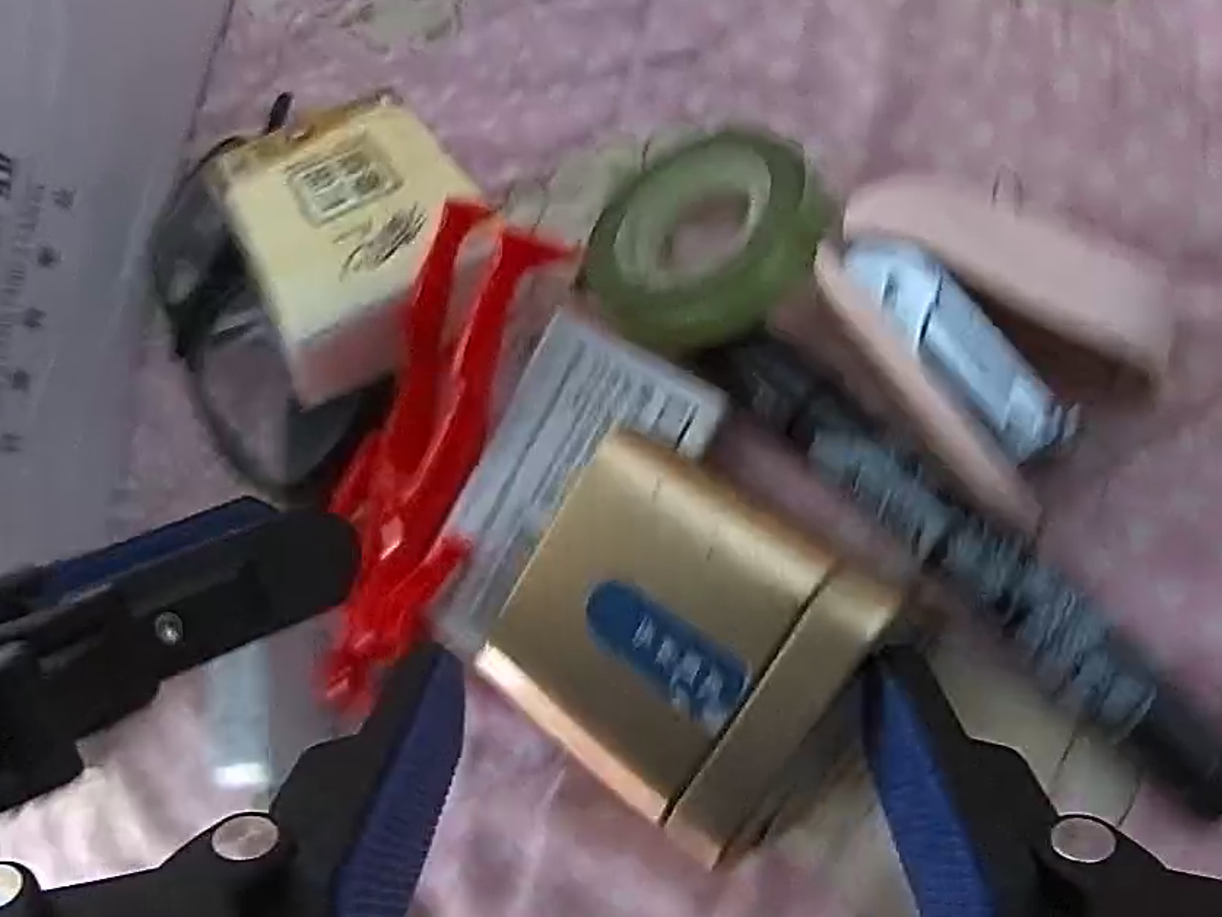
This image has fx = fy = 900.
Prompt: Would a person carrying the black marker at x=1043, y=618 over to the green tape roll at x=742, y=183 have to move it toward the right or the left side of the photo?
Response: left

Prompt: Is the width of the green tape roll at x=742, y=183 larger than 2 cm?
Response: Yes

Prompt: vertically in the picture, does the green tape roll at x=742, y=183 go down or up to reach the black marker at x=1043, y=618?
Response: down

